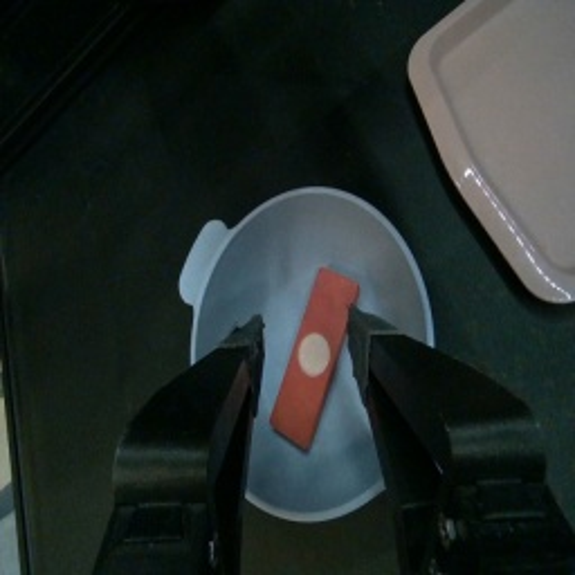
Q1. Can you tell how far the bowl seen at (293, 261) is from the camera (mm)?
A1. 220

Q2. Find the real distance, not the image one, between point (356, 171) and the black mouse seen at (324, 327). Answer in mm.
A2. black mouse not visible

